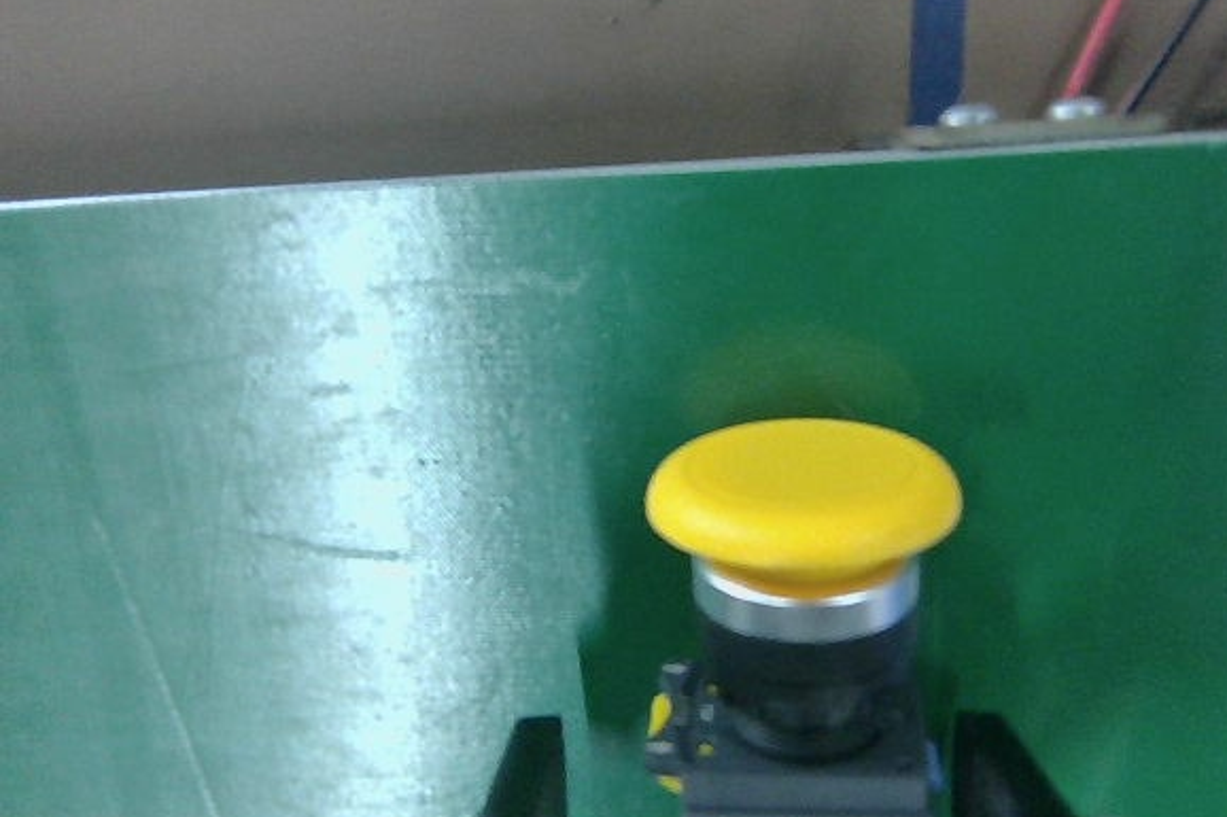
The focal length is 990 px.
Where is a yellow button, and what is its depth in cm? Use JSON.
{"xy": [803, 508], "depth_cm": 12.4}
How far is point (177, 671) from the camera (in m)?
0.167
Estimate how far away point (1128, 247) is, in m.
0.135
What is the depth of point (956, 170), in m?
0.134
